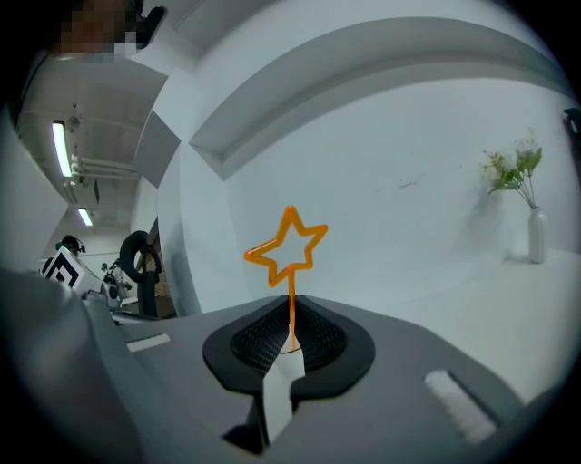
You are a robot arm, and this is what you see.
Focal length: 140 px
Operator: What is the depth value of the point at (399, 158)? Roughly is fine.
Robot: 26 cm.
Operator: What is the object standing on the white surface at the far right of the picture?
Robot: A white vase holding a plant
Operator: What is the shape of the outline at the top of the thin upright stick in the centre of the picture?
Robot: A five-pointed star
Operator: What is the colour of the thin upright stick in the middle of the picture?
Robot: The stick is orange.
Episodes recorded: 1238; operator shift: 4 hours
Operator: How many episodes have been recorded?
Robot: A total of 1238 episodes have been recorded.
